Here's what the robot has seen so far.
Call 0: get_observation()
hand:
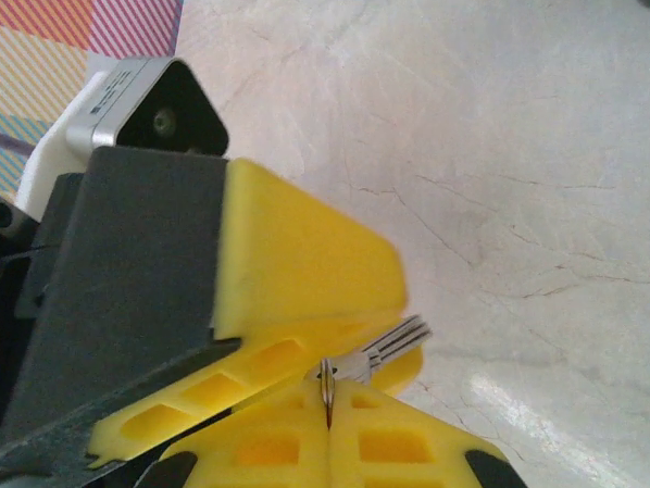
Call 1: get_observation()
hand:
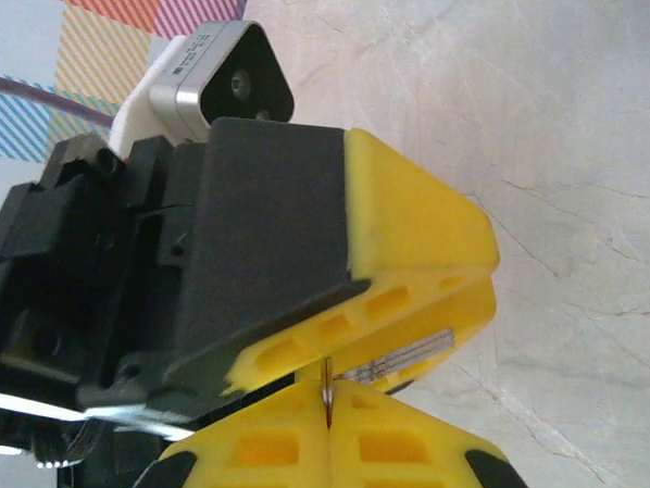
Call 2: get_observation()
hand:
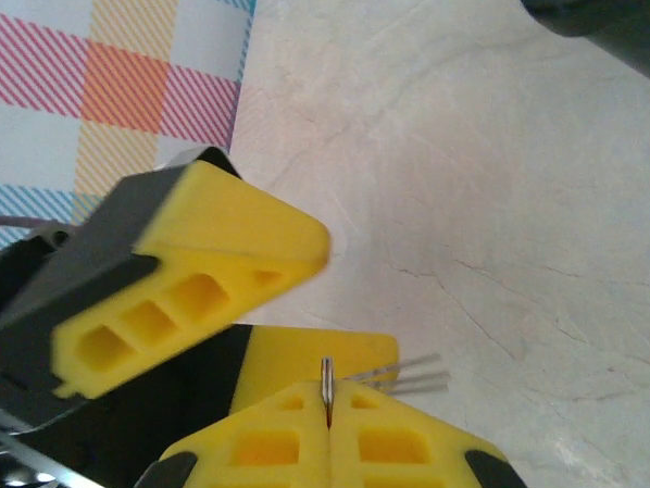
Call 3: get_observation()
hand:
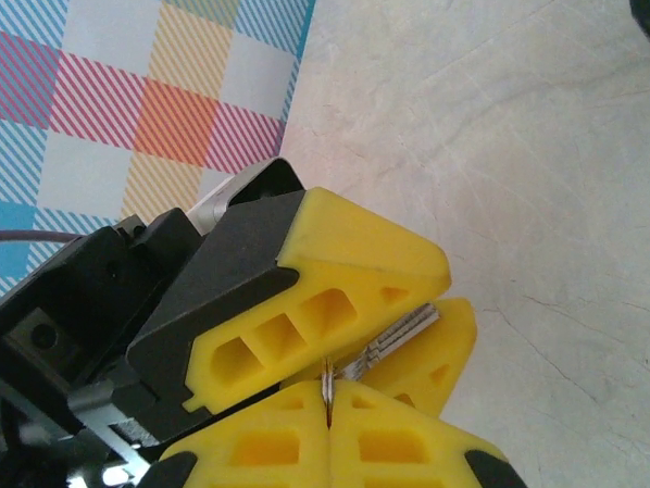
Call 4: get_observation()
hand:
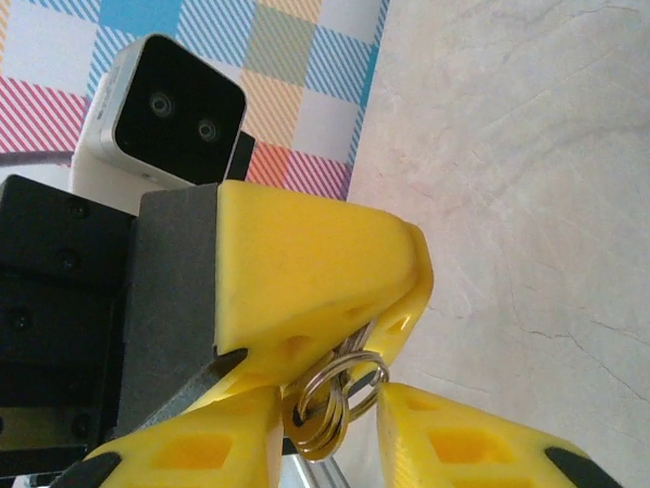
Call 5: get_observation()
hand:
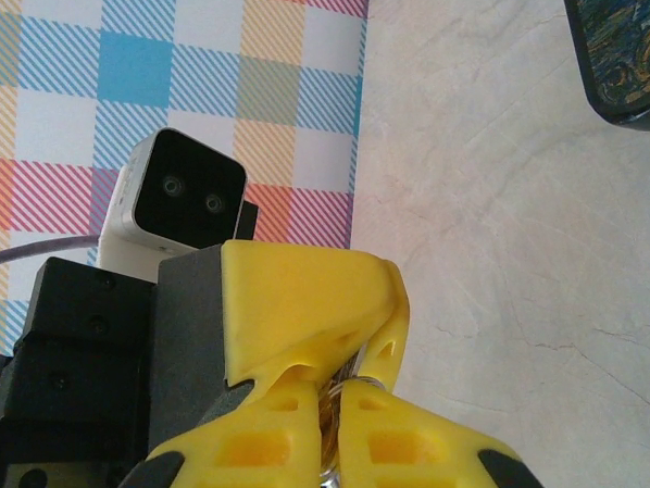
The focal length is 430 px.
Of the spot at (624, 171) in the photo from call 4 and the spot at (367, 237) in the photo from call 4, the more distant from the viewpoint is the spot at (624, 171) in the photo from call 4.
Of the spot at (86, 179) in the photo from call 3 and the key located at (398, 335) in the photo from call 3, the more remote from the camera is the spot at (86, 179) in the photo from call 3.
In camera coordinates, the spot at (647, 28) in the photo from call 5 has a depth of 0.117 metres.
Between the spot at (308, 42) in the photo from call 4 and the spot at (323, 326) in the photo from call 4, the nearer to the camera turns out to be the spot at (323, 326) in the photo from call 4.
